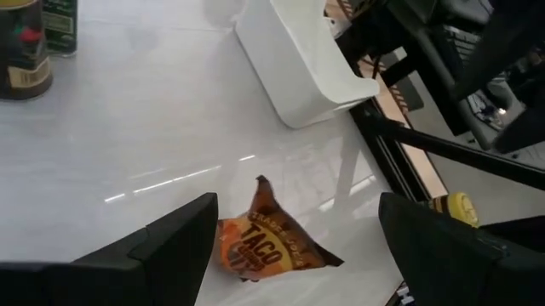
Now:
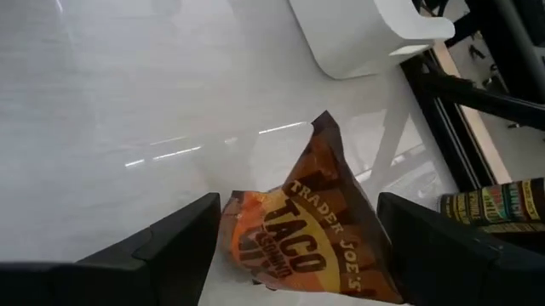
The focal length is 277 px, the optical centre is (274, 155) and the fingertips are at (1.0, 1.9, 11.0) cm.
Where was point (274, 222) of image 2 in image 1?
[247, 238]
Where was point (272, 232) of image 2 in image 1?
[247, 244]
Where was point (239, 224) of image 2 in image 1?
[224, 243]
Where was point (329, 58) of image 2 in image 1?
[288, 116]
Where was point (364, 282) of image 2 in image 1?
[304, 260]
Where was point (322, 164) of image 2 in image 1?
[266, 200]
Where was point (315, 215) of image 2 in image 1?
[269, 229]
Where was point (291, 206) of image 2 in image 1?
[255, 227]
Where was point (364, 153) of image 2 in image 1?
[322, 186]
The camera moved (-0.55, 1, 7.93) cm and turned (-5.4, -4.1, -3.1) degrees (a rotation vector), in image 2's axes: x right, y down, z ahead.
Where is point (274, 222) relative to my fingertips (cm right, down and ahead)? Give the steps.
In image 1: (247, 238)
Lens distortion: small
With the camera's turn undone = (247, 238) rotated by (5.4, 4.1, 3.1) degrees = (264, 209)
Parallax in y = 209 − 222 = -13 px
Pixels from centre = 209 − 155 = 54 px
Depth = (focal length × move down − pixels from centre × move ahead) ÷ parallax = (277 × 1 − 54 × 7.93) ÷ (-13) = (277 − 428.22) ÷ (-13) = -151.22 ÷ (-13) = 11.6 cm
Right of the camera = (x − centre x) × depth ÷ focal length = (274 − 274) × 11.6 ÷ 277 = 0.0 cm
Down from the camera = (y − centre y) × depth ÷ focal length = (222 − 155) × 11.6 ÷ 277 = 2.8 cm
From the fingertips = (right, down, depth) − fingertips = (0.0, 2.8, 11.6) − (1.0, 1.9, 11.0) = (-1.0, 0.9, 0.6) cm
Would closing now pinch that exact spot? maybe
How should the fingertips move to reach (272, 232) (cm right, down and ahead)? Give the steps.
In image 1: (247, 244)
Lens distortion: small
With the camera's turn undone = (247, 244) rotated by (5.4, 4.1, 3.1) degrees = (263, 215)
Parallax in y = 215 − 232 = -17 px
Pixels from centre = 215 − 155 = 60 px
Depth = (focal length × move down − pixels from centre × move ahead) ÷ parallax = (277 × 1 − 60 × 7.93) ÷ (-17) = (277 − 475.8) ÷ (-17) = -198.8 ÷ (-17) = 11.7 cm
Right of the camera = (x − centre x) × depth ÷ focal length = (272 − 274) × 11.7 ÷ 277 = -0.1 cm
Down from the camera = (y − centre y) × depth ÷ focal length = (232 − 155) × 11.7 ÷ 277 = 3.3 cm
From the fingertips = (right, down, depth) − fingertips = (-0.1, 3.3, 11.7) − (1.0, 1.9, 11.0) = (-1.1, 1.4, 0.7) cm
Would closing now pinch that exact spot? maybe
